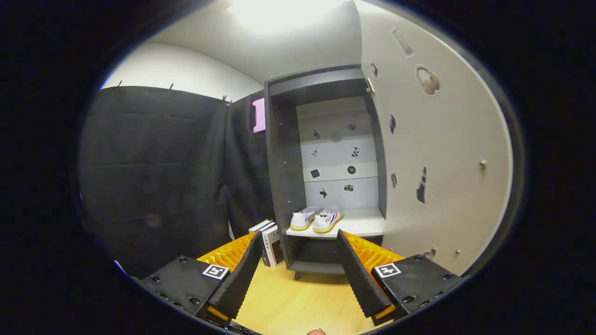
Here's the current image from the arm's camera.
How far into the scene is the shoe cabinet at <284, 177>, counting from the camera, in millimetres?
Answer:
522 mm
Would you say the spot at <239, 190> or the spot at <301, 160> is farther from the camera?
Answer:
the spot at <239, 190>
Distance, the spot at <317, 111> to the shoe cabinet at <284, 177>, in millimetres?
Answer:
424 mm
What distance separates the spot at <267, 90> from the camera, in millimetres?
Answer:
448 mm
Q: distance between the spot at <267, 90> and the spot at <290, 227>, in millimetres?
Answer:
561 mm
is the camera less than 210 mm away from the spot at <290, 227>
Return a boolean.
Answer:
false
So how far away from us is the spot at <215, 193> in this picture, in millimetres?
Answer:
921 mm
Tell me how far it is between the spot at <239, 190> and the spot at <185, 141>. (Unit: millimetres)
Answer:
538 mm
